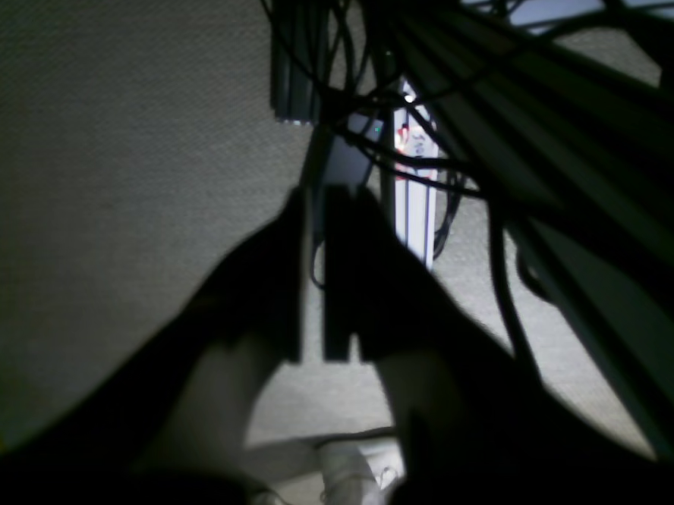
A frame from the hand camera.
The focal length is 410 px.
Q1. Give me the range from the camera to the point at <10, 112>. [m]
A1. 0.589 m

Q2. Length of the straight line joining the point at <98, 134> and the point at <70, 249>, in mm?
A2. 237 mm

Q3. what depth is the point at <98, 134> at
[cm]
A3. 60.7 cm

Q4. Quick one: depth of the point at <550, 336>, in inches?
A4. 34.5 in

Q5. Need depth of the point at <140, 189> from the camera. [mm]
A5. 656 mm

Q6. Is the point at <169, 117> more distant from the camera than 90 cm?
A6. No

